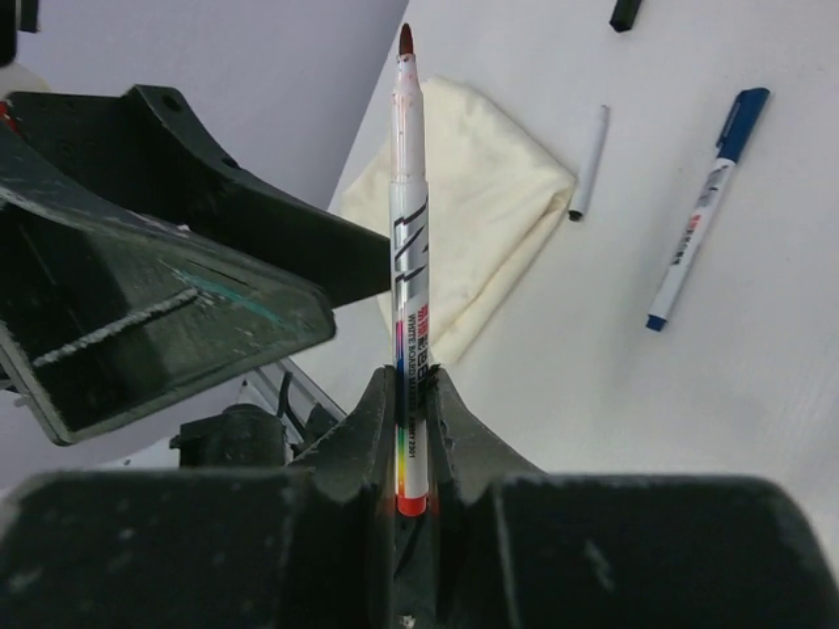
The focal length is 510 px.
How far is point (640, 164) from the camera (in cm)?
32.1
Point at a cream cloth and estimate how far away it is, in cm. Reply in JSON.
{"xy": [500, 193], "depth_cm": 39.1}
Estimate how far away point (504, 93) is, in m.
0.440
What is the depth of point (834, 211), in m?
0.237
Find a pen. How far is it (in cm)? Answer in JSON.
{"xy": [747, 108], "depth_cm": 27.0}
